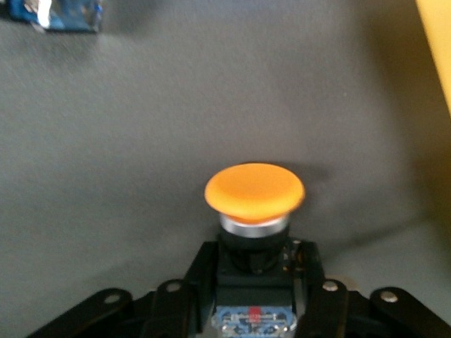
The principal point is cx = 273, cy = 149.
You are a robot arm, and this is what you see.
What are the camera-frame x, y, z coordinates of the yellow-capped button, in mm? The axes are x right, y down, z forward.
(-8, 18, 130)
